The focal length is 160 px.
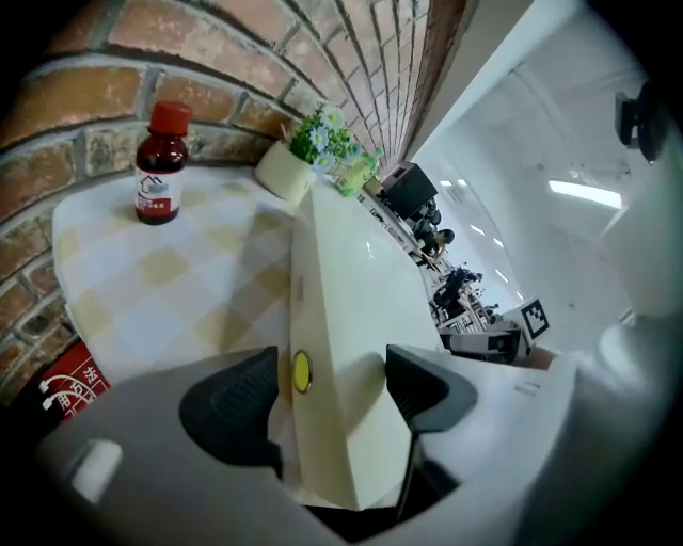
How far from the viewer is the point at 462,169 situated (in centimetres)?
223.4

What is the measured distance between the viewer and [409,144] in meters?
1.520

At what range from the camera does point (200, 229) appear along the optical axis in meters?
0.130

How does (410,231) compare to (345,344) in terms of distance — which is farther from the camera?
(410,231)

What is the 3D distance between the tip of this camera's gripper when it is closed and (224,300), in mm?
106

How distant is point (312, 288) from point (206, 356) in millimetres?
89

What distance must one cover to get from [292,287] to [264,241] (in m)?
0.071

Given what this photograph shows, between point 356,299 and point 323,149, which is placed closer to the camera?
point 356,299

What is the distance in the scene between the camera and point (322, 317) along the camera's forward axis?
97 mm

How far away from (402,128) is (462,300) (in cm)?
281.0

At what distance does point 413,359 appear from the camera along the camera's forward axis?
6.5 cm

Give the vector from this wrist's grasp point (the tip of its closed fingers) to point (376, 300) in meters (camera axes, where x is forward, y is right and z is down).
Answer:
(0.017, 0.022, -0.029)

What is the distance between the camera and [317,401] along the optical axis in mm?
78

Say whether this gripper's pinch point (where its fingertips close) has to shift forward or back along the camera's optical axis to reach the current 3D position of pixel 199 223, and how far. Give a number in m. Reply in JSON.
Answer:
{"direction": "forward", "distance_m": 0.022}

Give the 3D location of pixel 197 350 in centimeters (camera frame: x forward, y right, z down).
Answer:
(8.2, -9.6, 5.5)

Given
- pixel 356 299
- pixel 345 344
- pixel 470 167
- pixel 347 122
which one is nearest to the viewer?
pixel 345 344

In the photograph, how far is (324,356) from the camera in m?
0.083

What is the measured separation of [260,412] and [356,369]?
57 millimetres

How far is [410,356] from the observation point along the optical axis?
6.9cm

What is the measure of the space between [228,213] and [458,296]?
10.741 ft

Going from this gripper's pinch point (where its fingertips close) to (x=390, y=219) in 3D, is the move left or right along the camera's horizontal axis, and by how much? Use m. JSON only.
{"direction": "right", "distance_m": 0.447}

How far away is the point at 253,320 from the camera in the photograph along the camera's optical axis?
0.123 metres

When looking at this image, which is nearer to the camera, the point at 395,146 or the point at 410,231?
the point at 395,146

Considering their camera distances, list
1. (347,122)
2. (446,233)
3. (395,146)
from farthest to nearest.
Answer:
(446,233) → (395,146) → (347,122)

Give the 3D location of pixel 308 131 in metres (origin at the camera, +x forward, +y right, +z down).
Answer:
(0.174, -0.040, -0.186)

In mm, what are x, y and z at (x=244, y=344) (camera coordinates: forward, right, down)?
(107, -72, 58)

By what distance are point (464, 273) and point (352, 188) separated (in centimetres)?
274.0
